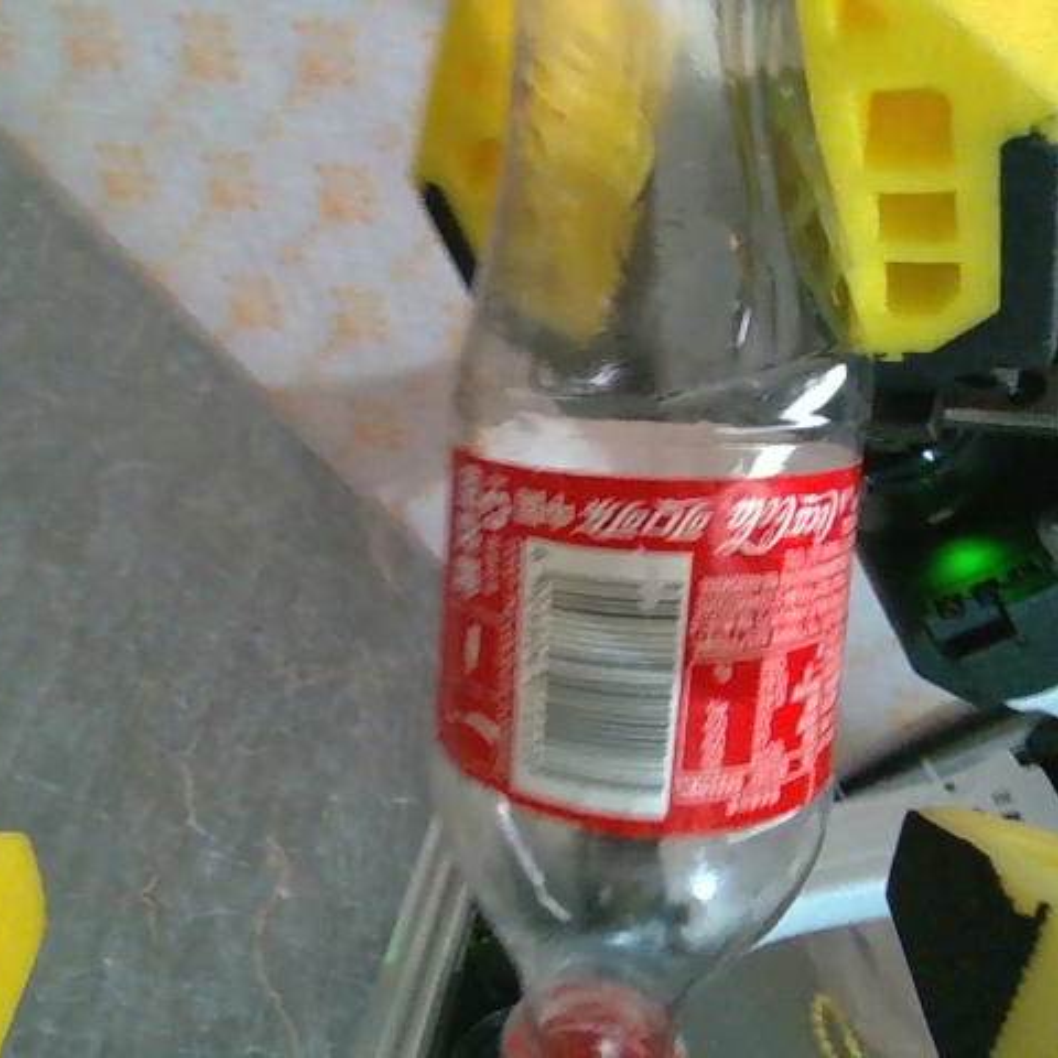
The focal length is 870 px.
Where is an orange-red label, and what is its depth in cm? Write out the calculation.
Position in the image: (644, 629)
Edge pixels: (443, 638), (840, 654)
Size in the image = sqrt((840 - 443)^2 + (654 - 638)^2) = 397 px
Physical size ≈ 5.1 cm
Distance = focal length * physical size / size in the image = 870 * 5.1 / 397 = 11.2 cm
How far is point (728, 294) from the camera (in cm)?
10.0
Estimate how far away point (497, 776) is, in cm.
11.3
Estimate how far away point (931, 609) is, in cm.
24.3
